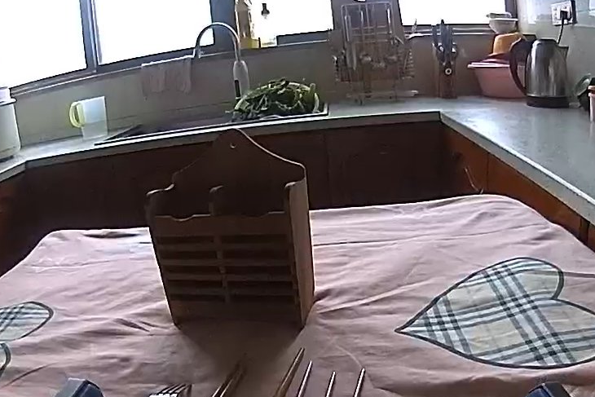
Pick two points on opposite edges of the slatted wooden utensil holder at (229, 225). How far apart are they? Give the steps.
Real size ≈ 18.9 cm
Edges: (224, 131), (233, 319)
Apparent size = √((233 − 224)² + (319 − 131)²) = 188 px
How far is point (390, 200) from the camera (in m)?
1.574
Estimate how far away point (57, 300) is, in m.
0.571
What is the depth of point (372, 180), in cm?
155.7
